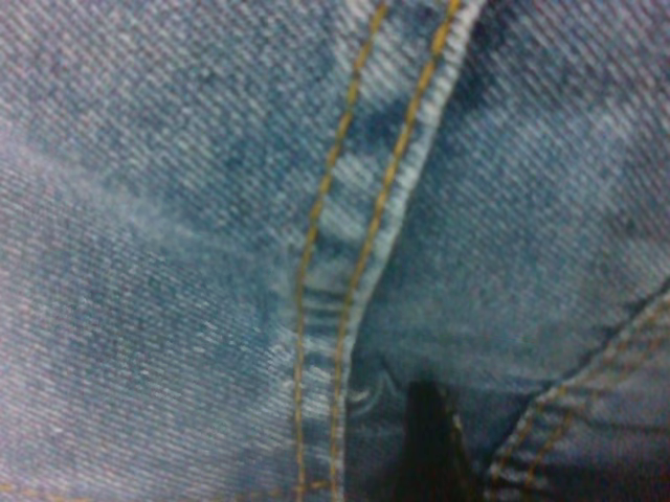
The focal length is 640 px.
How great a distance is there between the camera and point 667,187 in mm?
123
